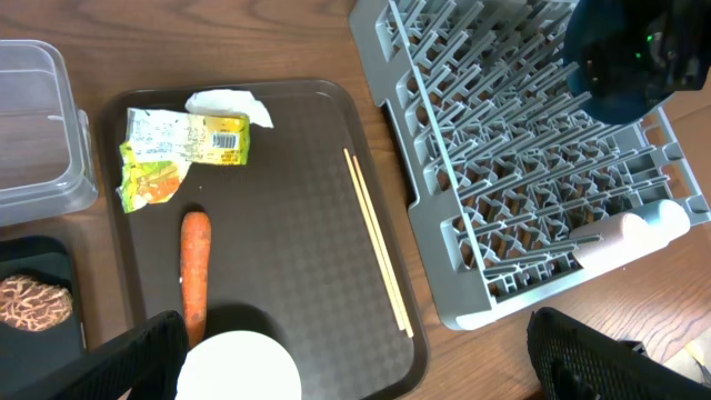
To get the carrot farther from the gripper, should someone slide it left or right in the camera image? Left
Suppose the image is cut down the middle and the two halves trade places. Would the carrot then sit in the right-hand half? Yes
